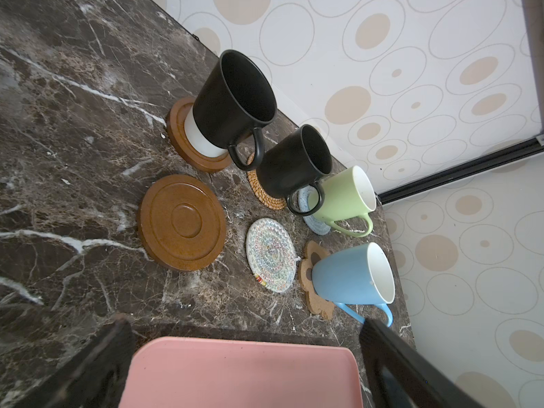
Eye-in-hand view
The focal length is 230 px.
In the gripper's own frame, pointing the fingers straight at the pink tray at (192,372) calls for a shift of 5.3 cm to the left and 15.7 cm down.
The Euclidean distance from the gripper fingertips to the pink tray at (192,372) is 18.1 cm.
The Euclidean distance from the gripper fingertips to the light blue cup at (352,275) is 29.2 cm.
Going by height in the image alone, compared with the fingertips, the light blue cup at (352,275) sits higher.
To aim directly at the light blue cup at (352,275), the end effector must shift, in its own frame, down.
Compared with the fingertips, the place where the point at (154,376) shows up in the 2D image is lower.
